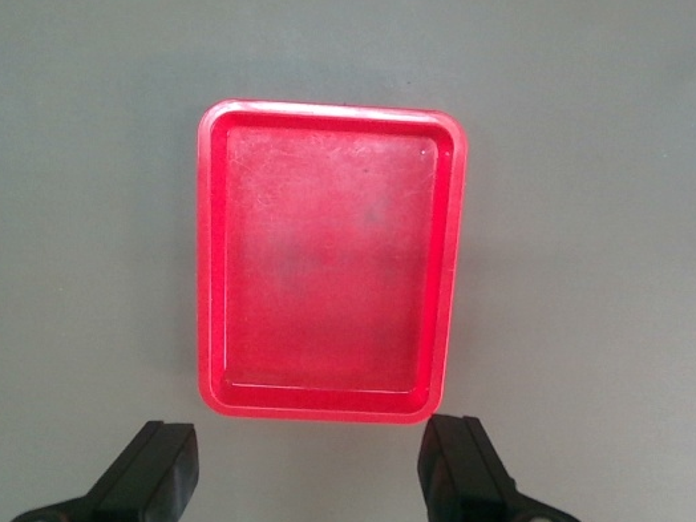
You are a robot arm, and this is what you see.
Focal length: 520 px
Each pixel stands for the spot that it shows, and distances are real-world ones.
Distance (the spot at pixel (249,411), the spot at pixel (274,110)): 31.8 cm
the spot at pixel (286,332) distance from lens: 57.1 cm
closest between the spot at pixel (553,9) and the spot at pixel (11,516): The spot at pixel (553,9)
